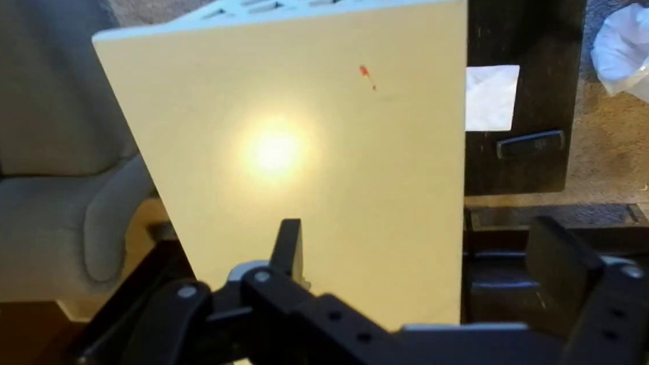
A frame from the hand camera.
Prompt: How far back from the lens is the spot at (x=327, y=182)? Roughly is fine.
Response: 33 centimeters, roughly.

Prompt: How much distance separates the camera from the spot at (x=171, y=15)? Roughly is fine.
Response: It's about 131 centimeters away.

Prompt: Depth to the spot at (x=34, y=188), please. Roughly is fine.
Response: It's about 131 centimeters away.

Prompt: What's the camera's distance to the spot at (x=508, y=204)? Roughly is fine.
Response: 151 centimeters.

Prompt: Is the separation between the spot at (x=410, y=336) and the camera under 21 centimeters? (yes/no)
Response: yes

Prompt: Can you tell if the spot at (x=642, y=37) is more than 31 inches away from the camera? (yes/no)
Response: yes

